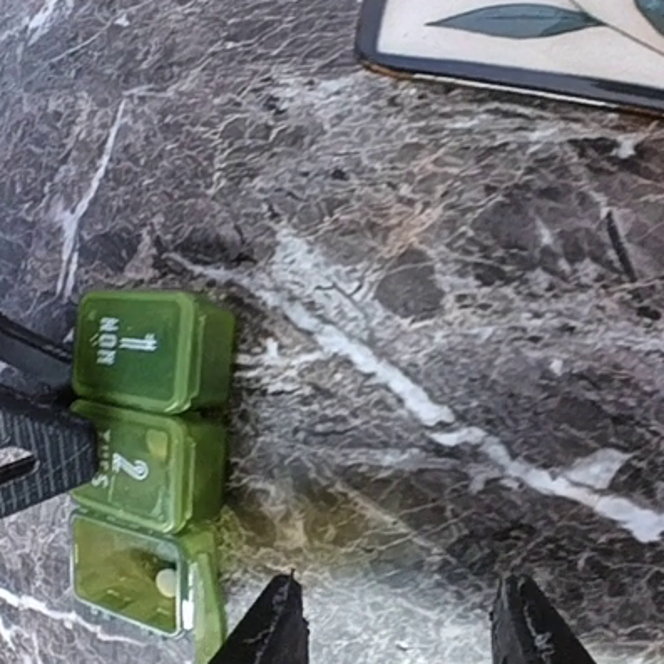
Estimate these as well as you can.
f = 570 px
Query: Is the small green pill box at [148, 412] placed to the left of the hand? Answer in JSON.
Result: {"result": true}
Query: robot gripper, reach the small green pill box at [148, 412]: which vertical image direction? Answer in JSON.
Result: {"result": "up"}
